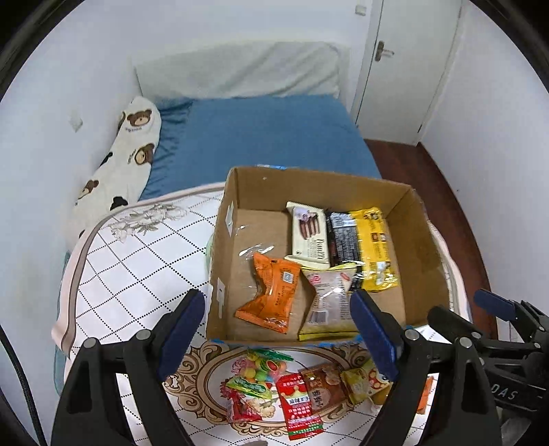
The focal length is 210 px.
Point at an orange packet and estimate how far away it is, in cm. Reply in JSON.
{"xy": [271, 292], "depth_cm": 27.2}
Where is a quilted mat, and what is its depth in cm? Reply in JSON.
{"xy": [130, 261], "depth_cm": 30.0}
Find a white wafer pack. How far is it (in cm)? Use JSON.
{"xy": [309, 233], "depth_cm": 34.0}
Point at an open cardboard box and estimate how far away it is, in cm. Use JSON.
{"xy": [220, 261], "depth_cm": 26.3}
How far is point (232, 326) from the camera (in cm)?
28.0
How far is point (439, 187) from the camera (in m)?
1.445
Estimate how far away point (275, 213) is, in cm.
38.3
